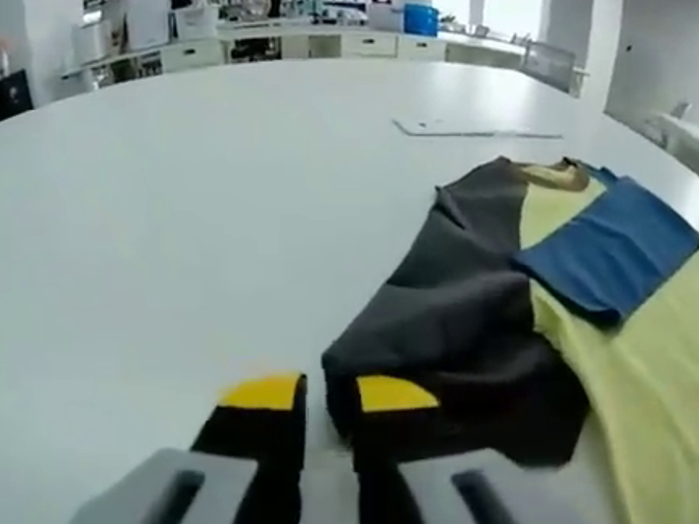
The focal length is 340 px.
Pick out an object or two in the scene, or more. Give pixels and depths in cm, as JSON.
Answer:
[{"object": "garment", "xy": [568, 335], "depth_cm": 16.7}, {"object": "white table", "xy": [115, 256], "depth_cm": 20.3}]

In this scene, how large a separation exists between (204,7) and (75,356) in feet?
7.437

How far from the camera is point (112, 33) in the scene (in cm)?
156.1

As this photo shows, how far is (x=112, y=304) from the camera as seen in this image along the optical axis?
0.172 metres

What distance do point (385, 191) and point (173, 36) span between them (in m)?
2.254

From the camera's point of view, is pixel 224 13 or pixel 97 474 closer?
pixel 97 474

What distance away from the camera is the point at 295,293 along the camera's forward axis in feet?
0.633

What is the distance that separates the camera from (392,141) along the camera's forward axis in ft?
1.209

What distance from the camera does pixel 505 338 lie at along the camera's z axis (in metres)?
0.164

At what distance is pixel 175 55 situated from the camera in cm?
163.9

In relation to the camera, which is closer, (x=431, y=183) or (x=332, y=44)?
(x=431, y=183)

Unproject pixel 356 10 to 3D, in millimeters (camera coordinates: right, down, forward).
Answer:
(198, -4064, 4482)

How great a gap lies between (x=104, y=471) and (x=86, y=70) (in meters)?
2.566

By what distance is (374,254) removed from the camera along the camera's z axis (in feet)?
0.727

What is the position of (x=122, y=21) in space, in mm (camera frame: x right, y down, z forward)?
(-1534, -1621, 1511)

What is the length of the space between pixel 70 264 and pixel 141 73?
240.4cm

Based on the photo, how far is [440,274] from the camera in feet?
0.635

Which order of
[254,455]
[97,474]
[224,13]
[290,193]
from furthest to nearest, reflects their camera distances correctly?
[224,13]
[290,193]
[97,474]
[254,455]
